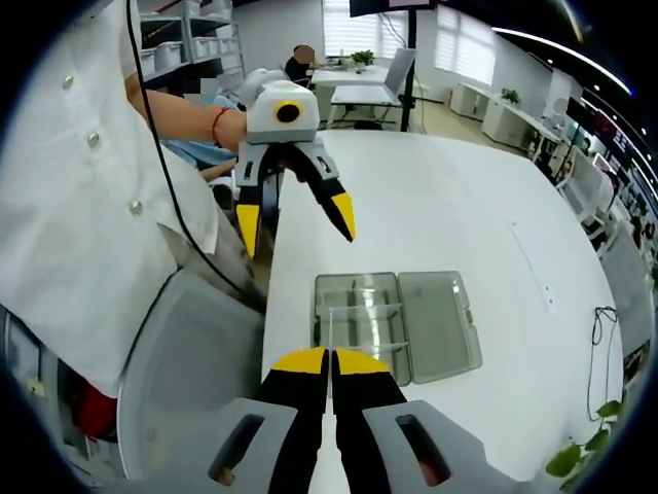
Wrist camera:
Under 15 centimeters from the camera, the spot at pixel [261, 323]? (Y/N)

N

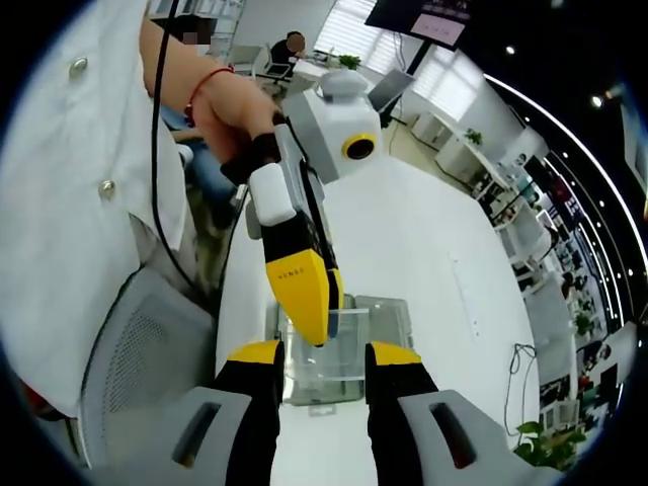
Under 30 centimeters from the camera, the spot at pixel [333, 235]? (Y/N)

N

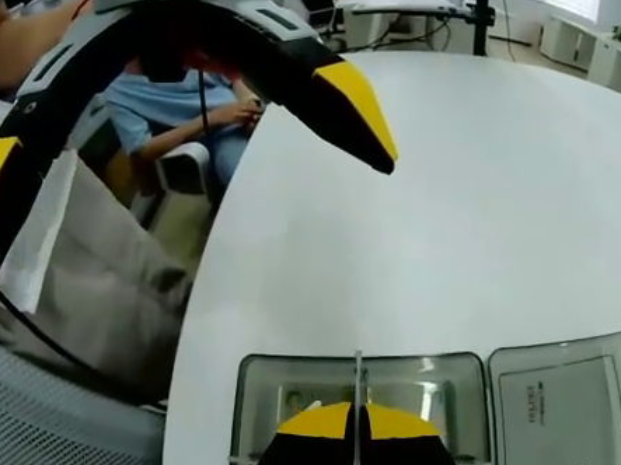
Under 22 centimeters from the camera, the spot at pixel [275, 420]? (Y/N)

Y

